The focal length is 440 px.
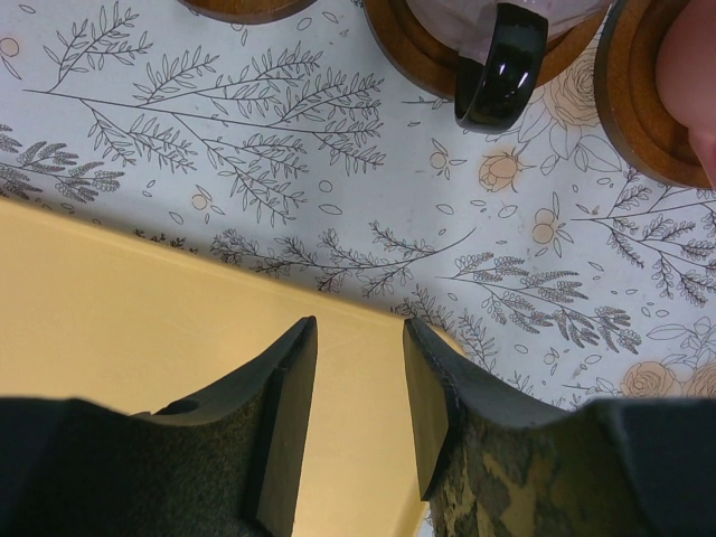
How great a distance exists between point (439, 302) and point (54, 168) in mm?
200

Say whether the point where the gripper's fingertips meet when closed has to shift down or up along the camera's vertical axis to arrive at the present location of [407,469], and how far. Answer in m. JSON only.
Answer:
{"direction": "down", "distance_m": 0.091}

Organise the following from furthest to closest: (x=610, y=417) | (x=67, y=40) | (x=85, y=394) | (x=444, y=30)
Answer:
(x=85, y=394) → (x=67, y=40) → (x=444, y=30) → (x=610, y=417)

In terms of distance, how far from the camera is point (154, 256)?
0.22 m

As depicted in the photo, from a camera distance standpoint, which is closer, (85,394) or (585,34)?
(585,34)

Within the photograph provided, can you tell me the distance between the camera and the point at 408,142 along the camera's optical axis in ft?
0.68

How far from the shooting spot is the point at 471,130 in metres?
0.14

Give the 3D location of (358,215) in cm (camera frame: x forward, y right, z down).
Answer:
(21.5, -0.2, -2.8)

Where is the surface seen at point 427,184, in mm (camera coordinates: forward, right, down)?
(212, 32, -43)

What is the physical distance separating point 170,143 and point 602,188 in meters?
0.21

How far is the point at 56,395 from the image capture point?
23.3 centimetres

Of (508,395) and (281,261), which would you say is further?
(281,261)

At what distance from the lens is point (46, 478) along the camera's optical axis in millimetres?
31

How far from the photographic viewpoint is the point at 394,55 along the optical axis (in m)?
0.19

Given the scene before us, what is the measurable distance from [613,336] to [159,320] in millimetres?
237

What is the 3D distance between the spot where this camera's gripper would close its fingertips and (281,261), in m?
0.08

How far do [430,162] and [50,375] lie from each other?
226 mm

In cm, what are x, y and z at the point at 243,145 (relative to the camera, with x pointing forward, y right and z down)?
(20.8, -5.6, -6.1)

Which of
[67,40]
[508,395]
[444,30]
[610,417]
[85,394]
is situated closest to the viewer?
[610,417]

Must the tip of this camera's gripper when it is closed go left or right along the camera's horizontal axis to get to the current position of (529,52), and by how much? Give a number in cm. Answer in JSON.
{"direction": "right", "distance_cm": 4.6}

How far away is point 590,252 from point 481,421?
0.19 meters

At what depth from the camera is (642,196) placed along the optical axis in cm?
21.3

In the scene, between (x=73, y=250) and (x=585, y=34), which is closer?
(x=585, y=34)

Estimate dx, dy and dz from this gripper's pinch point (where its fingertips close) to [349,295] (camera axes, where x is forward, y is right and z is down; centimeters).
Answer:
(7.4, -0.6, -0.7)

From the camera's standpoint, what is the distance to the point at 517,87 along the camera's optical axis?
0.12 m

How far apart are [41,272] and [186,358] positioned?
8.3 cm

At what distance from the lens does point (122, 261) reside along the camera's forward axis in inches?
8.56
